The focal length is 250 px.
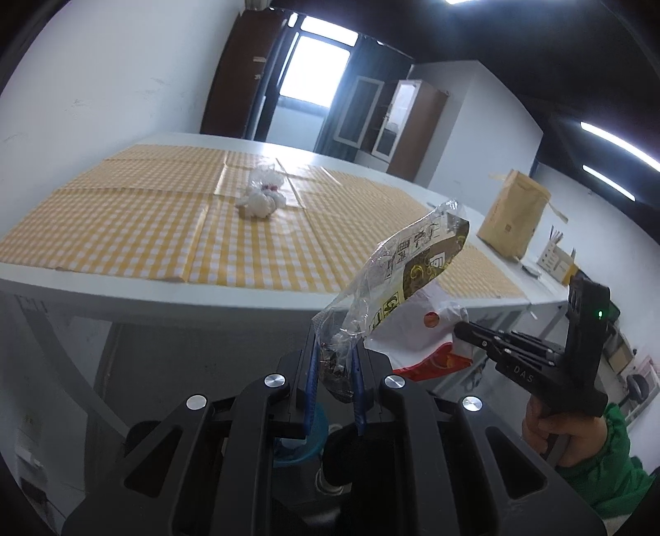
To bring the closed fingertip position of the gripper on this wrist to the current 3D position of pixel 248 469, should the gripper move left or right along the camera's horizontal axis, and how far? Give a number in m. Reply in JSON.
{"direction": "left", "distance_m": 0.019}

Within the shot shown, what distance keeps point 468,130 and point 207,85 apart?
8.944ft

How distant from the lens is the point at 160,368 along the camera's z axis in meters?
0.771

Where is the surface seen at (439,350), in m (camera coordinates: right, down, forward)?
(0.102, 0.074, 0.221)

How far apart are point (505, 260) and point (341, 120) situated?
3.154 meters

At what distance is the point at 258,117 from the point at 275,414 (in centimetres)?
376.9

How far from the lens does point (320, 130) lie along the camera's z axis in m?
3.310

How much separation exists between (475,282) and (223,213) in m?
0.528

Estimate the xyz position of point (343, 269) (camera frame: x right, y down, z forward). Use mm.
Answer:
(14, -6, 364)

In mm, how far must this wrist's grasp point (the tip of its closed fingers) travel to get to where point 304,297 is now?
159

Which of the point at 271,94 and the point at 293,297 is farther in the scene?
the point at 271,94

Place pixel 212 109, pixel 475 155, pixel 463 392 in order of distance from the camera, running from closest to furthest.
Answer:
pixel 463 392 < pixel 212 109 < pixel 475 155

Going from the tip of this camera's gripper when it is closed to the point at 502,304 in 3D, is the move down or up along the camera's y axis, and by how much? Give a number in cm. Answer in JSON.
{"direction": "down", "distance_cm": 3.2}

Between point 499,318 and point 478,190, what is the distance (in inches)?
111.74

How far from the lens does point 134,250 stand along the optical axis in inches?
9.51

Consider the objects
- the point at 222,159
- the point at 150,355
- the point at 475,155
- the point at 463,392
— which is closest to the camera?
the point at 222,159

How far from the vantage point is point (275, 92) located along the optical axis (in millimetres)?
2799

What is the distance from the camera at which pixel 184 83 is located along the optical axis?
1036mm

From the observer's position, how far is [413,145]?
2.515 m

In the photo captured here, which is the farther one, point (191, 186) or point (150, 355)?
point (150, 355)

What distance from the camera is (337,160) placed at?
4.201 feet

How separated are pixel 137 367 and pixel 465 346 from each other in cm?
107.0

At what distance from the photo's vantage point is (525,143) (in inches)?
97.53

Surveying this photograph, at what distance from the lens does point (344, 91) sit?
288.4cm

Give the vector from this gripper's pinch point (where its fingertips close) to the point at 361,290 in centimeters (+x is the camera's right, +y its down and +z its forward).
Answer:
(1.6, -2.5, 1.0)

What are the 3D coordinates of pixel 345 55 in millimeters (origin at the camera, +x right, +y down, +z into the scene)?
(165, -3271, 2747)

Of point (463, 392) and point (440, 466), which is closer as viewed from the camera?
point (440, 466)
